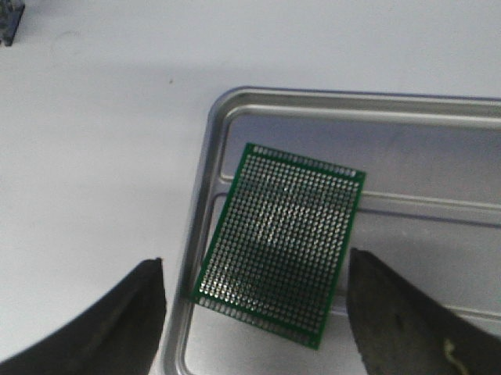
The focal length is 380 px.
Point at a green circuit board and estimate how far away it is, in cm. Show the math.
Pixel: (268, 275)
Endpoints: (253, 324), (309, 158)
Apparent size = √((309 − 253)² + (324 − 158)²) = 175 px
Physical size ≈ 8.0 cm
Distance from the camera = focal length × physical size / apparent size = 380 × 8.0 / 175 = 17.4 cm
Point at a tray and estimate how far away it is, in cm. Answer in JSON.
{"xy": [427, 150], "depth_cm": 18.0}
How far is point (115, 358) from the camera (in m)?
0.079
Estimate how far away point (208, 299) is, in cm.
17.3
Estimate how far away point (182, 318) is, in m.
0.171
